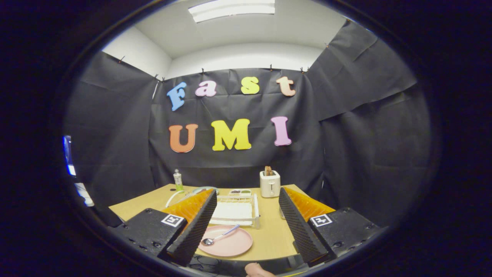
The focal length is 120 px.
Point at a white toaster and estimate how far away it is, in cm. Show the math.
Location: (270, 183)
Endpoints: (259, 184), (280, 183)
Size in pixels = √((280 - 259)² + (184 - 183)²) = 21 px
Physical size ≈ 13.1 cm
Distance from the camera = focal length · physical size / size in pixels = 120 · 13.1 / 21 = 74.9 cm
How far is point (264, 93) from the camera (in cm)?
116.4
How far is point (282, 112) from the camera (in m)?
1.14
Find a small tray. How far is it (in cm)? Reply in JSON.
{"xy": [240, 191], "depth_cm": 84.9}
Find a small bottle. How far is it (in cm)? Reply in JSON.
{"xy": [177, 180], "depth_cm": 75.0}
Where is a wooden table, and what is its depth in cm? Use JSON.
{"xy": [271, 231], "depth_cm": 34.9}
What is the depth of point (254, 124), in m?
1.12
